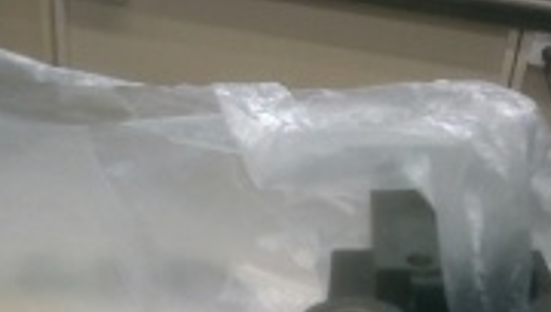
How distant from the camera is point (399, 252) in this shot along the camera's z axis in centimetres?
8.3

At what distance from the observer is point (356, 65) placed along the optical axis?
169.1 centimetres

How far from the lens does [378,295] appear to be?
8.0cm

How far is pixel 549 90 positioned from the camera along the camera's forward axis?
1.57 m

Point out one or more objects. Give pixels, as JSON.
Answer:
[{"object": "bag", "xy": [442, 200]}]

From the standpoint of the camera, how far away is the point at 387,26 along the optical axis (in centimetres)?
163.2

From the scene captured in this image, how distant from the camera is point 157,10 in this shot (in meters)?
1.77

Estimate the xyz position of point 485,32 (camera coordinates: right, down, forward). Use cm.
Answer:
(51.6, -30.4, 158.3)

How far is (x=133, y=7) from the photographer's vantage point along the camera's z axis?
1.78 meters

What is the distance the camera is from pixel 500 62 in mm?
1601

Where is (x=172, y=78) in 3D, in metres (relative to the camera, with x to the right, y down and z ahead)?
(-0.264, -0.207, 1.838)
